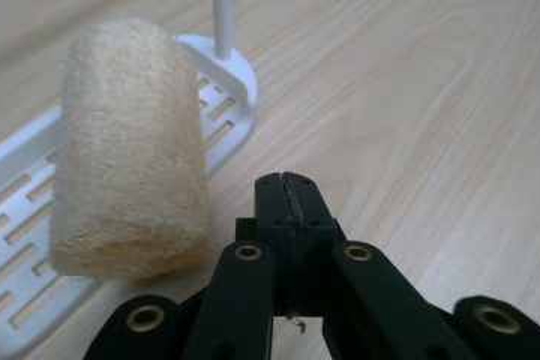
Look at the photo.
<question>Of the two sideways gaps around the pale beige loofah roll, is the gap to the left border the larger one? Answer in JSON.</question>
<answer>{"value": "no"}</answer>
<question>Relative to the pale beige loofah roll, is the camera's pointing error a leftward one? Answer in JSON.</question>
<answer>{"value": "no"}</answer>
